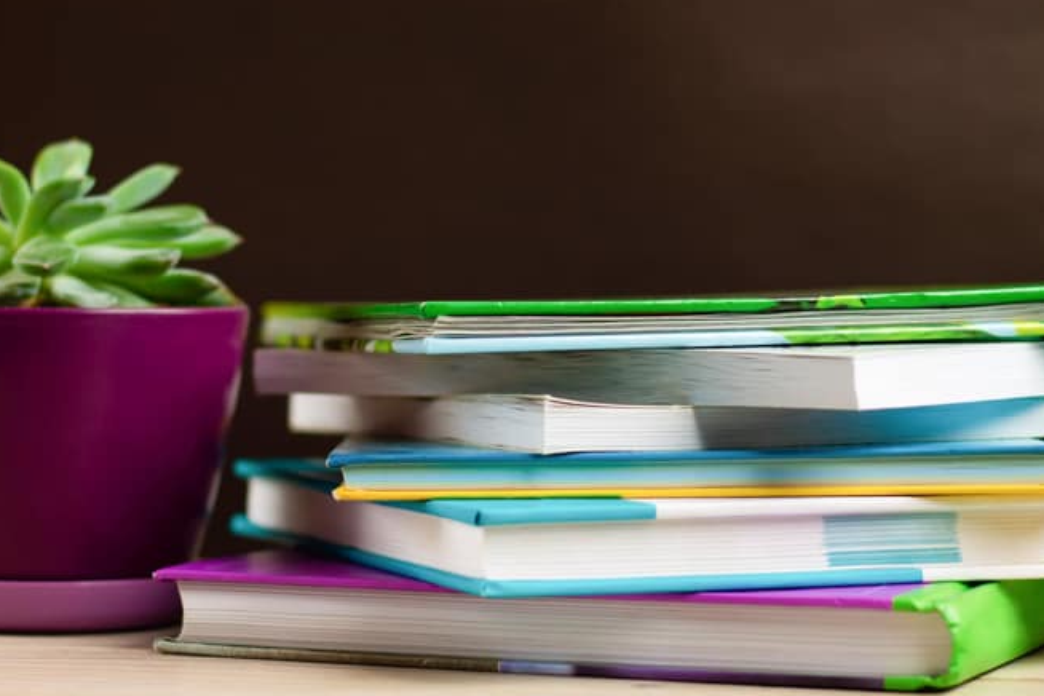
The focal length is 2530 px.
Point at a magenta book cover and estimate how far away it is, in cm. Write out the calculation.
Location: (390, 581)
Opposite edges: (154, 575), (913, 588)
Apparent span = sqrt((913 - 154)^2 + (588 - 575)^2) = 759 px
True span: about 23.0 cm
Depth = focal length * true span / apparent span = 2530 * 23.0 / 759 = 76.7 cm
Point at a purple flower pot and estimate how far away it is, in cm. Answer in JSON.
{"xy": [43, 454], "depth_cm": 80.5}
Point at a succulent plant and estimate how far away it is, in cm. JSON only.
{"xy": [55, 241], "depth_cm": 81.7}
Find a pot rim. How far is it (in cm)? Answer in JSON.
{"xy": [34, 310], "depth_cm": 79.7}
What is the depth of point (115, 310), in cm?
80.3
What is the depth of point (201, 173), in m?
1.059
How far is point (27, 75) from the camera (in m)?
1.071
